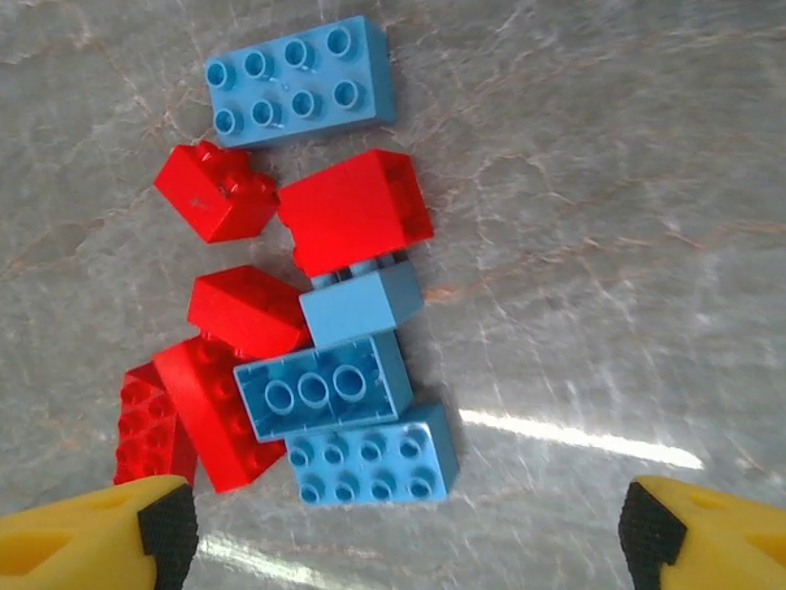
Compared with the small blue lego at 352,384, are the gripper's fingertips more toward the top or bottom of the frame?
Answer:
The gripper's fingertips are closer to the bottom edge than the small blue lego at 352,384.
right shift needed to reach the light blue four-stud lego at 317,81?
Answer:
No
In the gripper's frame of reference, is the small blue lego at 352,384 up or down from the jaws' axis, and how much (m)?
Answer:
Go 0.037 metres down.
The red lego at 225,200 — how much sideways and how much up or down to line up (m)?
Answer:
Move 0.063 metres left and 0.029 metres up.
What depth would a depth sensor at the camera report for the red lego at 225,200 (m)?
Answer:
Looks like 0.177 metres.
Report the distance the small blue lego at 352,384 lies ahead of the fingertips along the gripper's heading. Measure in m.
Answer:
Close to 0.090 metres.
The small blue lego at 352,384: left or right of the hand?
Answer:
Going by the photo, left.
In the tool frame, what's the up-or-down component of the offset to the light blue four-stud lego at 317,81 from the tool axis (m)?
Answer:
Looks like 0.067 metres up.
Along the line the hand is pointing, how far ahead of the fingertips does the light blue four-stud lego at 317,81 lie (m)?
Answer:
0.117 metres along the approach axis.
